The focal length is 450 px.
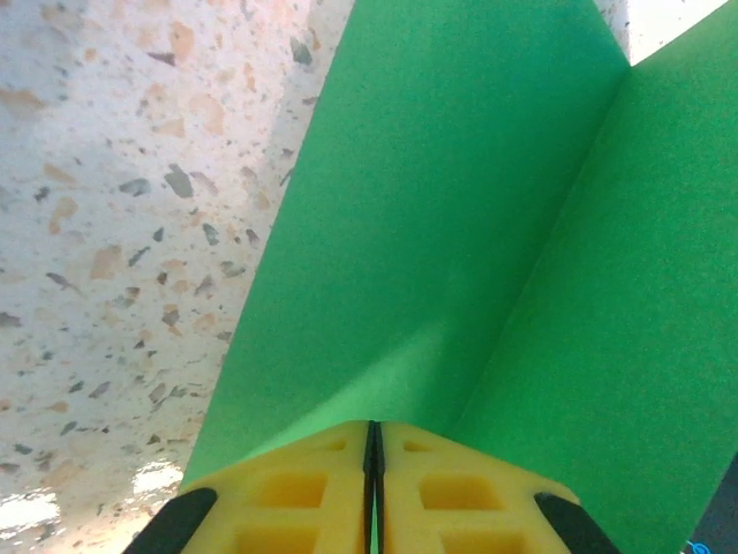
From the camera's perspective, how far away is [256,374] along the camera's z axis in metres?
0.087

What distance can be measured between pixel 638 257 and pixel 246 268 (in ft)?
0.269

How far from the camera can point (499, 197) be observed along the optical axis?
0.109 m

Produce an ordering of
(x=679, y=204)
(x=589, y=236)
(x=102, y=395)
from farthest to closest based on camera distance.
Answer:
(x=589, y=236) → (x=679, y=204) → (x=102, y=395)

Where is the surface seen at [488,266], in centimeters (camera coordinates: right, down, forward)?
(3.1, -0.3, 11.6)

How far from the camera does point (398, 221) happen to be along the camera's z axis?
9.3 cm

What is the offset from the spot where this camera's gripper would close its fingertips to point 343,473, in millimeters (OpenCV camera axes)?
(-5, -4, -26)

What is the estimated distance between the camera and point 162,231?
65 millimetres

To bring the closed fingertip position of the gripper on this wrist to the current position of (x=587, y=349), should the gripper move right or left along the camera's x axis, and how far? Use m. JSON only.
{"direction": "right", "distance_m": 0.048}

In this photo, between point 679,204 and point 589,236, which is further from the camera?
point 589,236

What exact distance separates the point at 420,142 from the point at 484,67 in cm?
2.2

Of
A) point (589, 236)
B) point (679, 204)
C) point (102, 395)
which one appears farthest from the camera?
point (589, 236)

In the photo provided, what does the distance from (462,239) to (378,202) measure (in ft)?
0.092

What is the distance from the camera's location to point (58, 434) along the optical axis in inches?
2.64

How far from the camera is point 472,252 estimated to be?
11.0cm

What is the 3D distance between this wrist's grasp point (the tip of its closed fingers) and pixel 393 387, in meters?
0.021

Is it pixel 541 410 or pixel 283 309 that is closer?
pixel 283 309

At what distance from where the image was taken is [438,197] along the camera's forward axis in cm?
9.7

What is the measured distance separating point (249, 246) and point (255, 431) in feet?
0.133

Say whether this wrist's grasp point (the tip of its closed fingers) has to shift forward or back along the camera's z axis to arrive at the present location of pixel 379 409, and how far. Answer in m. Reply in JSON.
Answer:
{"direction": "forward", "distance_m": 0.019}

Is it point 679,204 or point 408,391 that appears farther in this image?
point 408,391

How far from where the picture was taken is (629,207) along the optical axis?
0.105 meters

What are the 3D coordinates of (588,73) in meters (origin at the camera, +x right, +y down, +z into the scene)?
(0.056, -0.052, 0.113)

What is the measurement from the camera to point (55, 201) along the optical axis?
0.181ft

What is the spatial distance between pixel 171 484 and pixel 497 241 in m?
0.091

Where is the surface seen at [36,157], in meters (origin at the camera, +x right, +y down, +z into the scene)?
(-0.039, -0.014, 0.052)
